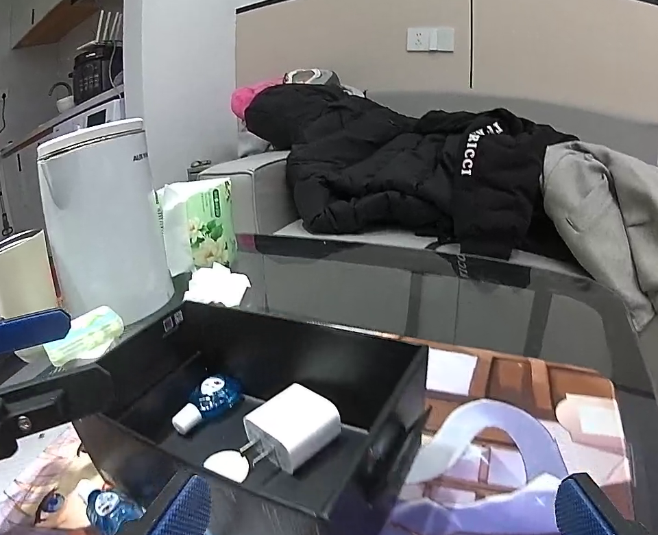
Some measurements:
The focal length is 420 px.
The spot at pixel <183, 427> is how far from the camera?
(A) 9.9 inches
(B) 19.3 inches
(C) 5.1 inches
A

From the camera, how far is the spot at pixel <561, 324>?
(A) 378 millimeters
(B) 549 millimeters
A

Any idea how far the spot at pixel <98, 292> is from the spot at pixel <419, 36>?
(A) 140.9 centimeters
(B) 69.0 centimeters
A

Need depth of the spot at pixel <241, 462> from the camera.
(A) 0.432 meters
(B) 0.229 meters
B

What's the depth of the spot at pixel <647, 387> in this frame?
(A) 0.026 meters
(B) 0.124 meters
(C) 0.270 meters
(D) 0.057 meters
C

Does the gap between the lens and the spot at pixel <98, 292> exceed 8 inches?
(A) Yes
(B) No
A

